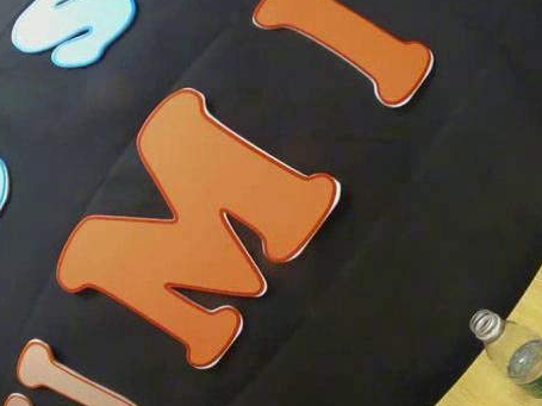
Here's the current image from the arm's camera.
From this vantage point, how far off is the spot at pixel (377, 339)? I need it in cm.
=> 55.5
Judging from the image, how far is the spot at pixel (250, 169) from the spot at pixel (377, 339)? I need it in cm.
=> 35.4
camera to the spot at pixel (487, 206) distance pls
I need it in cm.
=> 56.7
Please report the distance between the lens and the spot at pixel (250, 169). I need it in cm.
=> 53.5
Could you estimate how far the spot at pixel (86, 203) is from the camera? I need it in cm.
=> 51.8
